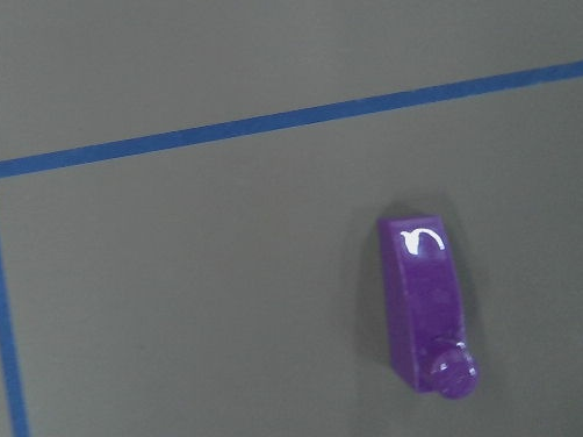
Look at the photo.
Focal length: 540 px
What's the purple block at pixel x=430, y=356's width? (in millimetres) I'd say 44 mm.
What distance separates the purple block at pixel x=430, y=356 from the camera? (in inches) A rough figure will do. I'd say 12 in.
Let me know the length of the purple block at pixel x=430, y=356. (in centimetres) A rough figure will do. About 9 cm.
